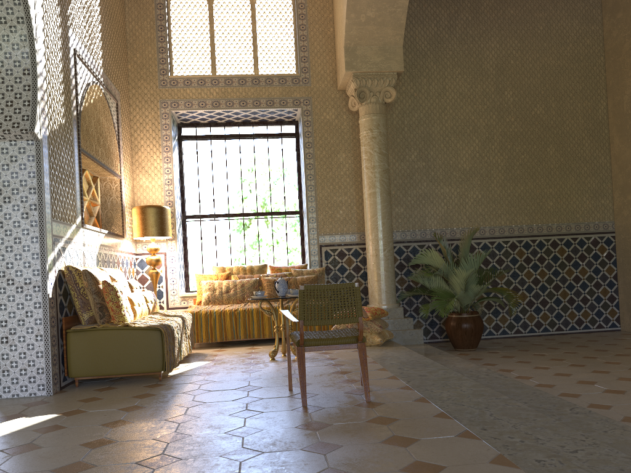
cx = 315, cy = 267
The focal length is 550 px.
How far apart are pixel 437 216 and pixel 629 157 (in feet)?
14.4

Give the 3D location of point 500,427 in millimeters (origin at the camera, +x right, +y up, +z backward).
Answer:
(1489, -1293, -4402)

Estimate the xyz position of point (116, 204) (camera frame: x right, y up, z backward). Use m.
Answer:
(-3.79, 1.18, -10.38)

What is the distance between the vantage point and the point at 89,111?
8718 mm

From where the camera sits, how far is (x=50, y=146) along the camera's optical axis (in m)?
7.00

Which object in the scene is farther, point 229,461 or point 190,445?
point 190,445

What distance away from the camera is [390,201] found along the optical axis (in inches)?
446

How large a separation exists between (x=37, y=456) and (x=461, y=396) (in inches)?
152

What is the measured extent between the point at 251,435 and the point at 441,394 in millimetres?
2148

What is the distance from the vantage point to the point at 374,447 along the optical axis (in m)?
4.04

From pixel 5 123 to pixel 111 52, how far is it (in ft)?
14.9

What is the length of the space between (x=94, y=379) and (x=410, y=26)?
986 cm

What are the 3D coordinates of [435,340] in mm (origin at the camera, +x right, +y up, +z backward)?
(2679, -1653, -12194)

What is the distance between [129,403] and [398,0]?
8.82 metres

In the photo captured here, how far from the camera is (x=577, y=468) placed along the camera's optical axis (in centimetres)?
344

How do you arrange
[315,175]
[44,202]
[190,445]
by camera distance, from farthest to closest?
[315,175] → [44,202] → [190,445]

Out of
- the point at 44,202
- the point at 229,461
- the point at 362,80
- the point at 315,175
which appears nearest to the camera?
the point at 229,461

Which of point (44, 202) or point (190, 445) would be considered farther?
point (44, 202)

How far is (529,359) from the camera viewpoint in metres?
9.46

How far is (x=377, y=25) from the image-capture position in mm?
10793

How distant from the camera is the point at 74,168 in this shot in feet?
25.9

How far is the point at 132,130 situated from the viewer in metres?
11.6

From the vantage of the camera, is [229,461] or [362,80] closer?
[229,461]
